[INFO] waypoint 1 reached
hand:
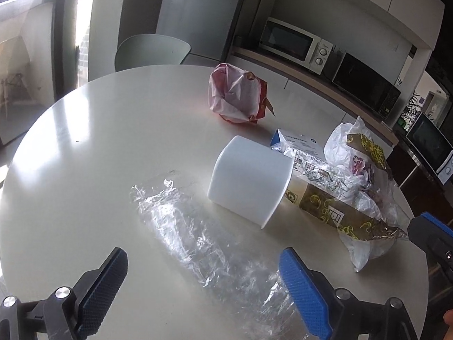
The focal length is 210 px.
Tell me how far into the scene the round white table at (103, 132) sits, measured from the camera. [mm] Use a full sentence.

Measured from the camera, the round white table at (103, 132) is 238 millimeters away.

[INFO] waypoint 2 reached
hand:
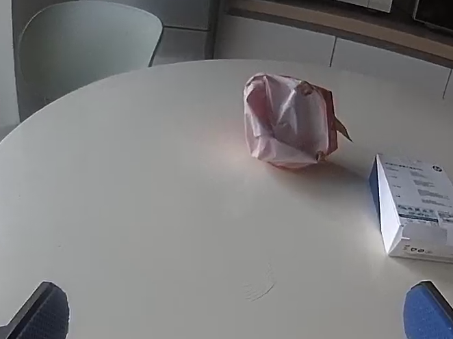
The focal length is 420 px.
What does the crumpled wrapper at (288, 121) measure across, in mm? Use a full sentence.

Edge to edge, the crumpled wrapper at (288, 121) spans 90 millimeters.

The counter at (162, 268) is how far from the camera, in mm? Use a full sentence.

The estimated depth of the counter at (162, 268) from the camera is 274 millimeters.

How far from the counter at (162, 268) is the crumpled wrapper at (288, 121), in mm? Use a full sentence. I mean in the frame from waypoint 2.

The distance of the crumpled wrapper at (288, 121) from the counter at (162, 268) is about 182 millimeters.

